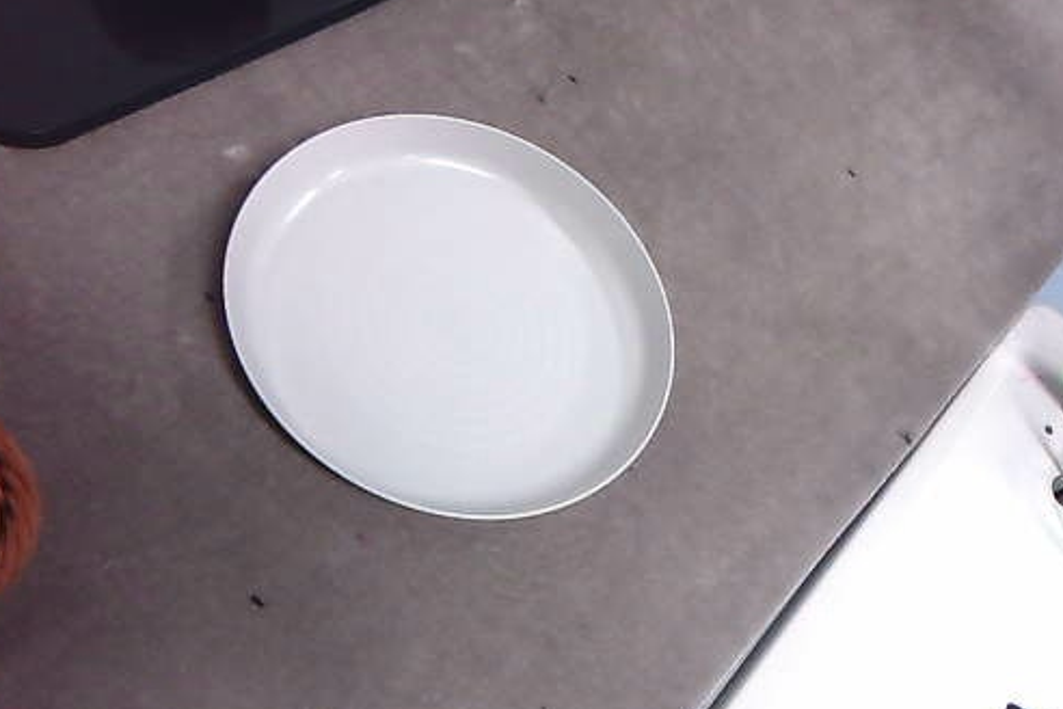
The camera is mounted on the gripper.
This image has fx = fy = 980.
1. width of the pale round plate?
A. 128 mm
B. 187 mm
B
2. Calculate the distance from the brown wicker basket @ column 5, row 500 to the pale round plate @ column 448, row 310.
A. 128 mm
B. 277 mm
C. 188 mm
D. 407 mm
C
